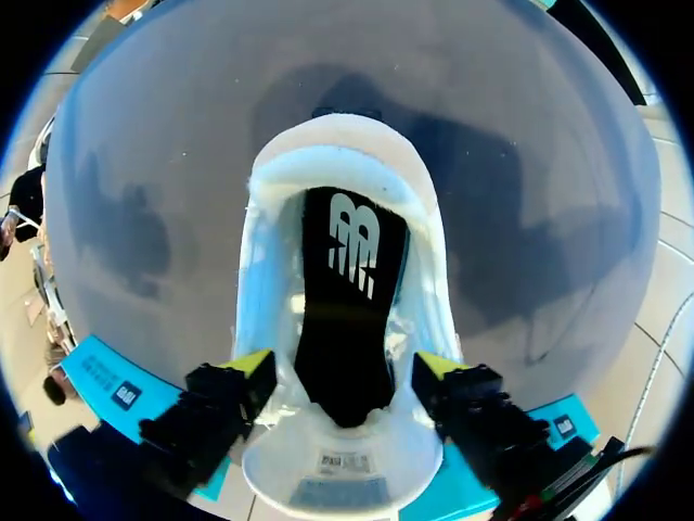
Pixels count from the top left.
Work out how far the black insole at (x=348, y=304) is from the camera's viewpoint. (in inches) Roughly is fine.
approximately 5 inches
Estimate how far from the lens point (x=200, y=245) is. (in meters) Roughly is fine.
approximately 0.18 meters
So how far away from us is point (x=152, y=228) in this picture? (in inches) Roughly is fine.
approximately 7 inches
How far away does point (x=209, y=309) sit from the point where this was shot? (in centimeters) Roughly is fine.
approximately 20 centimeters
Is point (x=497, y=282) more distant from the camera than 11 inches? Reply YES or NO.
NO
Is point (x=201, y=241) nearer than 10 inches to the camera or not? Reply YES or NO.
YES
